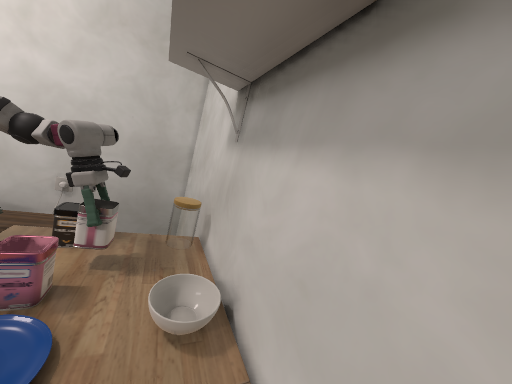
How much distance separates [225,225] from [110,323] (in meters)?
0.334

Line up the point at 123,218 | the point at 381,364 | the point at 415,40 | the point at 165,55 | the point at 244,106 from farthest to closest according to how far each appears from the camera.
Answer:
the point at 123,218, the point at 165,55, the point at 244,106, the point at 415,40, the point at 381,364

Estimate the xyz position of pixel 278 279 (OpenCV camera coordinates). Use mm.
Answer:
(39, 150, 339)

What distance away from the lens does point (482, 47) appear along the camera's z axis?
0.159 meters

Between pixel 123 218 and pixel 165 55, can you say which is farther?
pixel 123 218

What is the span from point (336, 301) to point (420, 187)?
0.155m

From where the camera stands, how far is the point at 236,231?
1.742ft

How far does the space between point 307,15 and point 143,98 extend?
1.303m

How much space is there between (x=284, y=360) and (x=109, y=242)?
524mm

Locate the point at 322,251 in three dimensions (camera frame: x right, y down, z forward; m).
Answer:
(0.090, 0.080, 0.266)

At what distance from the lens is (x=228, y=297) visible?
505 mm

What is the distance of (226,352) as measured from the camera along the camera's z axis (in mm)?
396

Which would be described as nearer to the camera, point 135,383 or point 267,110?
point 135,383

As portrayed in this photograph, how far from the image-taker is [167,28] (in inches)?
48.84

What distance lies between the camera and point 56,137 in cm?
55.5

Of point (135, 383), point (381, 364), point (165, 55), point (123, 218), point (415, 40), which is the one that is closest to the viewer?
point (381, 364)

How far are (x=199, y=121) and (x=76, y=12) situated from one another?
810mm

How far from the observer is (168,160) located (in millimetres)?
1419

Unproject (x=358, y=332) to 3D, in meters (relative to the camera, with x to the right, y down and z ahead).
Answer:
(0.108, 0.147, 0.207)

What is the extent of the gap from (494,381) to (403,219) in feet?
0.375

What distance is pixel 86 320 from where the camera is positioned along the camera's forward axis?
386mm

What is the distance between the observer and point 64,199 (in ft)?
4.030

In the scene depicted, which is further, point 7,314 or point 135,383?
point 7,314
